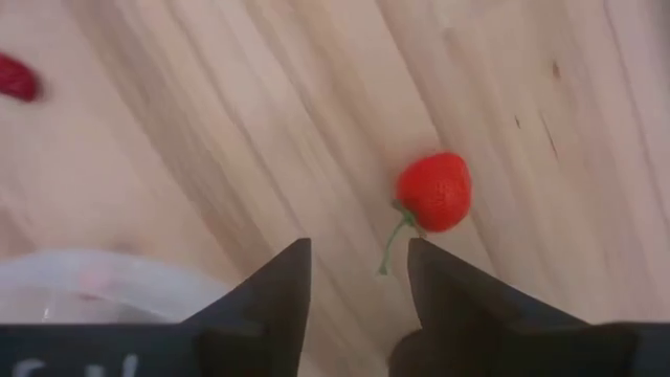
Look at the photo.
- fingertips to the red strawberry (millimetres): 72
